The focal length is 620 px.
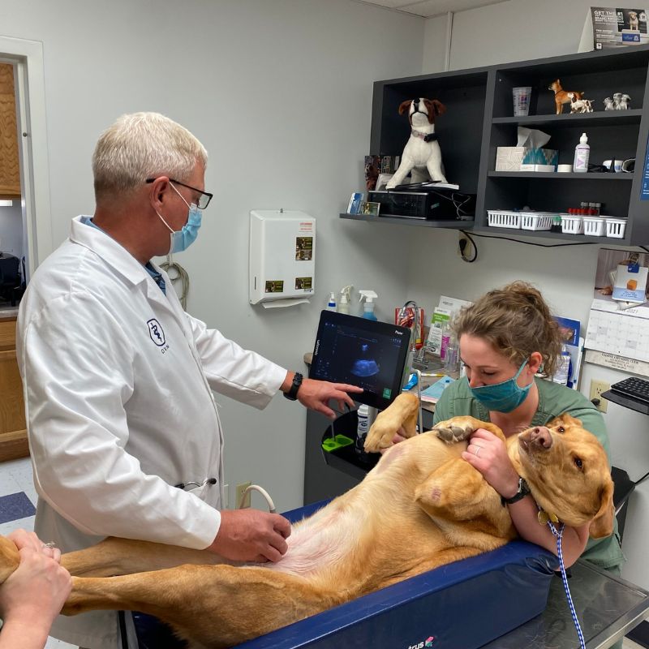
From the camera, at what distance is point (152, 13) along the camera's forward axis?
2234 mm

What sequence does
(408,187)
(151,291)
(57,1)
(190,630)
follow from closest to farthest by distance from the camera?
(190,630) → (151,291) → (57,1) → (408,187)

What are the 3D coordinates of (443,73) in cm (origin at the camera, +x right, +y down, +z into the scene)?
(48, -102, 254)

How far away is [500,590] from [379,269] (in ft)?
7.04

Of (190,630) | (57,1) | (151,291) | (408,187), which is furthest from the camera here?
(408,187)

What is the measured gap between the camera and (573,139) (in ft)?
7.95

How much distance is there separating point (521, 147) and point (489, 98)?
226mm

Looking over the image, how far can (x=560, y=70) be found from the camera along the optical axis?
90.7 inches

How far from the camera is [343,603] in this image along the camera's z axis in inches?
41.6

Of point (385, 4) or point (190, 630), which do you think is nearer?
point (190, 630)

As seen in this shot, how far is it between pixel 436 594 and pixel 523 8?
243 cm

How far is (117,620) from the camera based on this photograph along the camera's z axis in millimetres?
1246

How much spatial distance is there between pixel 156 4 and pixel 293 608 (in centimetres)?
209

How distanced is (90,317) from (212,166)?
56.9 inches

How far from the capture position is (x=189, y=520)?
108 cm

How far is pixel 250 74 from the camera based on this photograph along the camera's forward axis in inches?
98.4

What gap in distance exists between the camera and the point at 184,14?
7.54 feet

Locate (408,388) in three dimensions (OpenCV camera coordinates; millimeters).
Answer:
(322, 247, 2395)

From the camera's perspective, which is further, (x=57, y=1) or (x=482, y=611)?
(x=57, y=1)

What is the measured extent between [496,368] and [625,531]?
1460 millimetres

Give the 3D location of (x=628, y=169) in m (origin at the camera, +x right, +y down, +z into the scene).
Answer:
(1.02, -0.52, 2.10)

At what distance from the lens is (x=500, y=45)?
268 centimetres

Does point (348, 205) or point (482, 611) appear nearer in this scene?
point (482, 611)
